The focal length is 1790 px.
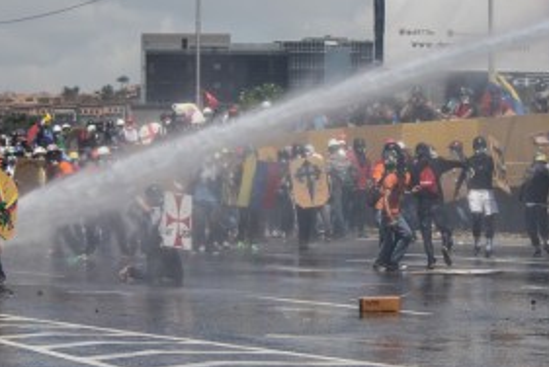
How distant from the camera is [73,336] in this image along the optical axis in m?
16.3

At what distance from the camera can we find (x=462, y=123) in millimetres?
39330

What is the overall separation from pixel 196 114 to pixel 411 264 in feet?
14.3

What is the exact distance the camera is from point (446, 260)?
27.9 m

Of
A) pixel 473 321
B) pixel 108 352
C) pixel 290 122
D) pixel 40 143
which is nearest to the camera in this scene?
pixel 108 352

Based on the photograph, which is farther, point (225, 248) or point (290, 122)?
point (225, 248)

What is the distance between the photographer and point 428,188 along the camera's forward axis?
90.0 ft

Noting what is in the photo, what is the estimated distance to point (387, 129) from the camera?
43.3m

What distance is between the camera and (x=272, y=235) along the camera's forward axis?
40.6 m

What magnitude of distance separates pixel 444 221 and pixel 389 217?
6.04 ft

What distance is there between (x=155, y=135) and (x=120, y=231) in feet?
7.92

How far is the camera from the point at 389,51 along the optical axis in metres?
69.2

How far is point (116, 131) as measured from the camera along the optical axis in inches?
1225

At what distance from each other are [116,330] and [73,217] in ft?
37.1

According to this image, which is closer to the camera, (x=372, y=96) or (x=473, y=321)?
(x=473, y=321)

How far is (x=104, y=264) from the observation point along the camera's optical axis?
2867cm

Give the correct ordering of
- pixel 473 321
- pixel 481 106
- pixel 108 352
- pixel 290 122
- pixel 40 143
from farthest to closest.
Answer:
pixel 481 106, pixel 40 143, pixel 290 122, pixel 473 321, pixel 108 352

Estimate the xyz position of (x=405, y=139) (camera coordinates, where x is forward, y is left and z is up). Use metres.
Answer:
(41.36, -3.03, 1.02)

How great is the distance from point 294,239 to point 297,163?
488 cm

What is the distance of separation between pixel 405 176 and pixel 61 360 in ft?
43.4

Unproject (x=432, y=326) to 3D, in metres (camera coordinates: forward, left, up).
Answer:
(17.37, -1.54, -1.40)

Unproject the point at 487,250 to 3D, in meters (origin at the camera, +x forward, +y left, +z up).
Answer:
(31.03, -3.71, -1.17)

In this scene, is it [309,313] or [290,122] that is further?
[290,122]
